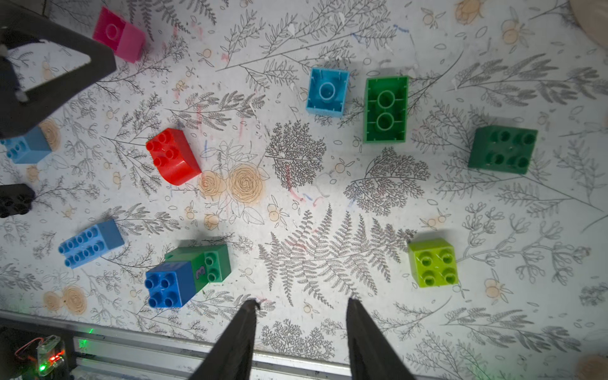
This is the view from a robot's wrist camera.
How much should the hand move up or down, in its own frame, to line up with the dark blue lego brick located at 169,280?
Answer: The gripper's vertical error to the dark blue lego brick located at 169,280, expressed in its own frame, is 57 millimetres down.
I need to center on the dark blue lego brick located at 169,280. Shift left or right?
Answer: Left, no doubt.
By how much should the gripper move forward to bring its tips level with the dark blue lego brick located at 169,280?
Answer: The dark blue lego brick located at 169,280: 67 millimetres.
